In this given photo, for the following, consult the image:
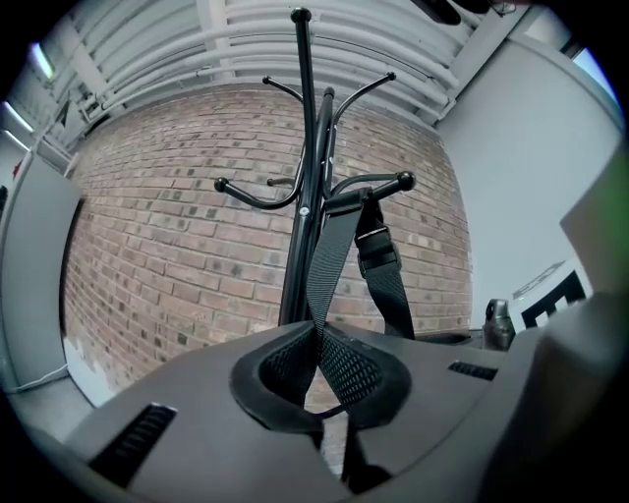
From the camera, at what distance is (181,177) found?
0.477 meters

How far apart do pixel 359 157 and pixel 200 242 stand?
0.740m

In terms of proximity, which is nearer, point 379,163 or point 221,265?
point 221,265

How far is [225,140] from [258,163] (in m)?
0.245

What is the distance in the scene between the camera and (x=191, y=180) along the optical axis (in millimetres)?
480

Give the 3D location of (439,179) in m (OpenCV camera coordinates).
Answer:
(0.761, -0.422, 0.681)

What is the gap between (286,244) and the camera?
48.0 cm

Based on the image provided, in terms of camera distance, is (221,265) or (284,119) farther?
(284,119)

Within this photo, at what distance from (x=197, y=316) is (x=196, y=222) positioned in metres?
0.329

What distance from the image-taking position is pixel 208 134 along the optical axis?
53.9 centimetres

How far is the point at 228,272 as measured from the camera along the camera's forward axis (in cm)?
43.6

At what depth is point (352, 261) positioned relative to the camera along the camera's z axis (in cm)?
49.7

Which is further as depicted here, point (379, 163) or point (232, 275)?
point (379, 163)

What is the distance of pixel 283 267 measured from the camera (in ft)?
1.523

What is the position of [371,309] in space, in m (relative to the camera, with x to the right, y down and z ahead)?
(0.204, 0.210, 0.473)

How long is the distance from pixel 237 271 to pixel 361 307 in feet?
1.391

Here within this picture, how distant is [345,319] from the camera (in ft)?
1.492

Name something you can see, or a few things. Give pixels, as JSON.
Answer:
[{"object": "strap", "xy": [334, 256]}, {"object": "coat rack pole", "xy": [311, 120]}, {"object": "brick wall", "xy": [166, 246]}]
